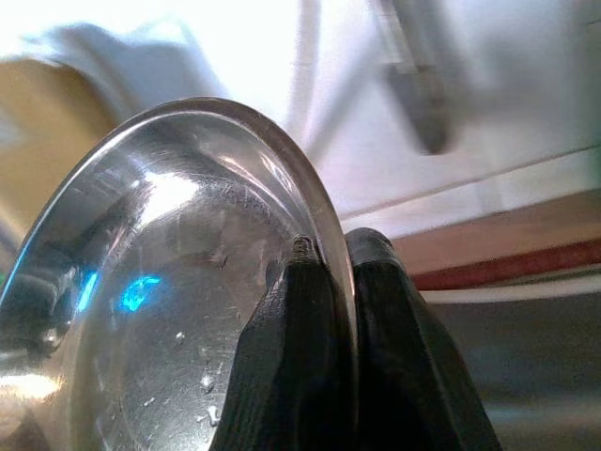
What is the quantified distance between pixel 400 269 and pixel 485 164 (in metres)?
0.277

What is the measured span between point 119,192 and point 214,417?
101mm

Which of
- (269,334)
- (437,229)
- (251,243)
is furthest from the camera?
(437,229)

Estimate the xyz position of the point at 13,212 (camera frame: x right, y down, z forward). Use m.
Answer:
(-0.193, -0.006, 0.254)

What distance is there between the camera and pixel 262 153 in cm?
10.3

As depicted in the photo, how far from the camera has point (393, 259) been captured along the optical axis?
7.7 cm

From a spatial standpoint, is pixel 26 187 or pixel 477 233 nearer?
pixel 26 187

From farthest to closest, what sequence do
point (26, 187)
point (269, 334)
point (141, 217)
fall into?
point (26, 187) → point (141, 217) → point (269, 334)

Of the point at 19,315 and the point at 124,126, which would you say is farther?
the point at 19,315

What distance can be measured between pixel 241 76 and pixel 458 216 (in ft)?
0.749

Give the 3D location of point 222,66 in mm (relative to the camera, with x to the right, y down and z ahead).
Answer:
(-67, -136, 329)

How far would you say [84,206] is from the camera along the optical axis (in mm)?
170

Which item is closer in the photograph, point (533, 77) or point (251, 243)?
point (251, 243)

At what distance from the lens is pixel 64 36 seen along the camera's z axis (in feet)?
1.159

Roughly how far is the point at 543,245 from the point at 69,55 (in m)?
0.429

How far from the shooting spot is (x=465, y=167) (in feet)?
1.031

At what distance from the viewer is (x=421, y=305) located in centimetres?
6.6

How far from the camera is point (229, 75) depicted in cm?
33.1

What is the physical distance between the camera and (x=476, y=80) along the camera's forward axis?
281 millimetres

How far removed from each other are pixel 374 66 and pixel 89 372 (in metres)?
0.271

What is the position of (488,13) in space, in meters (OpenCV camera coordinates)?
(0.132, -0.144, 0.260)

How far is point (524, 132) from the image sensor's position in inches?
11.44

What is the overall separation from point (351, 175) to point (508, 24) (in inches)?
6.29
